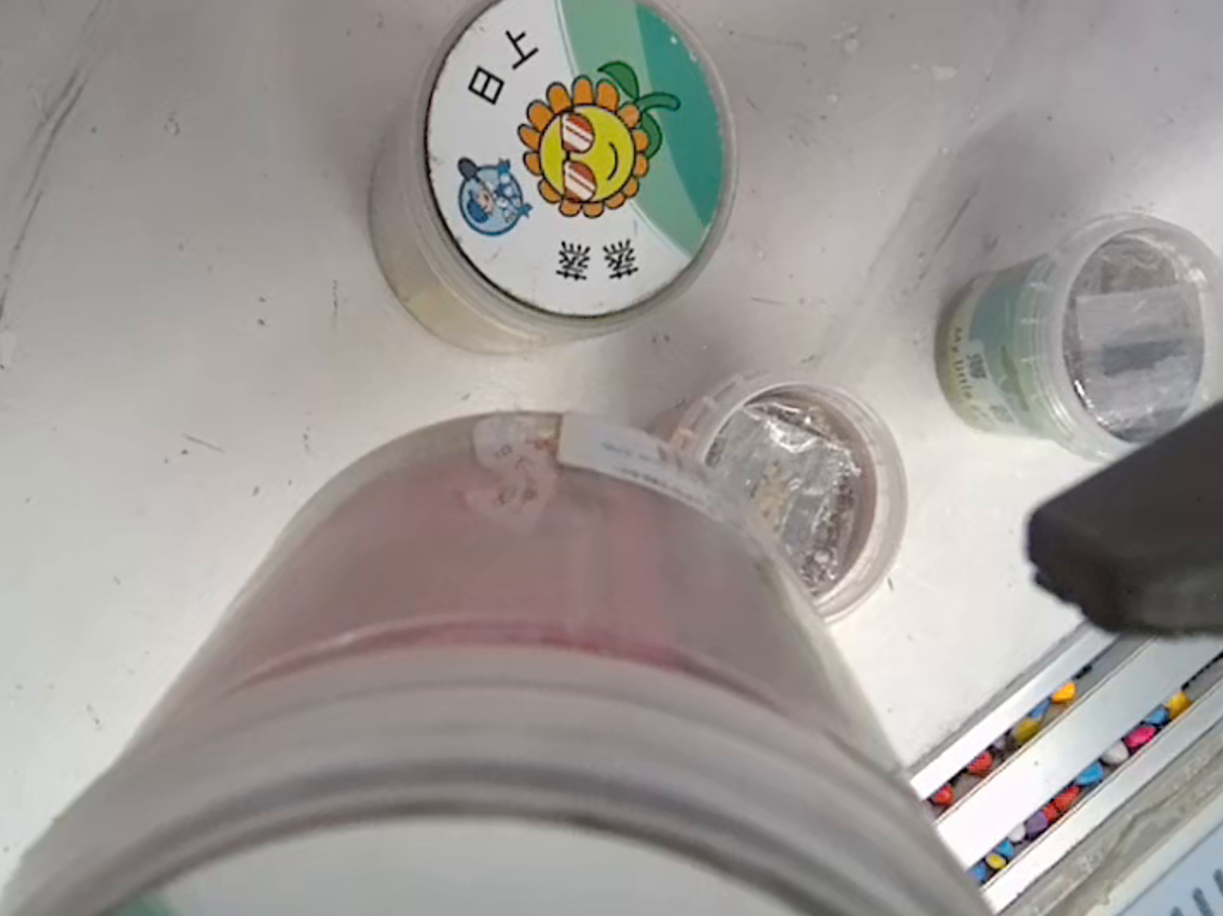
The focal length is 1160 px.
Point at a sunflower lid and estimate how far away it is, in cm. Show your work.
Location: (577, 133)
Edges: (424, 148), (727, 148)
Span in the image = 727 - 424 = 303 px
Real span ≈ 7.6 cm
Distance = focal length · real span / span in the image = 1160 · 7.6 / 303 = 29.1 cm
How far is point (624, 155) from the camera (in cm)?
28.4
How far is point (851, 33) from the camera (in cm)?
39.3
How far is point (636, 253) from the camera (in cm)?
28.5
